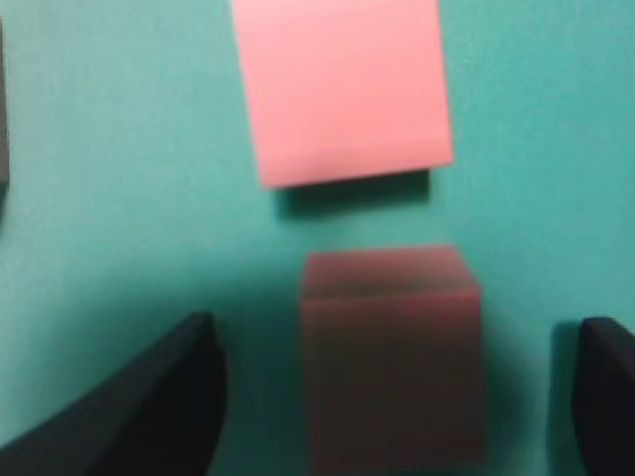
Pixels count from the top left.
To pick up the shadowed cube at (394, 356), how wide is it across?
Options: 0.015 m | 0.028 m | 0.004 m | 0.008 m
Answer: 0.028 m
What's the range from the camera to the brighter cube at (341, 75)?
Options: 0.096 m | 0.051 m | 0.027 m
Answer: 0.096 m
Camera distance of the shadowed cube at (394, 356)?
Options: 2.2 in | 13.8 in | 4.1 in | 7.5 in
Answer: 4.1 in
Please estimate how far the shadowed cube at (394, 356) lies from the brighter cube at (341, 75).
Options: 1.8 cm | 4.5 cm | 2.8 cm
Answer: 4.5 cm
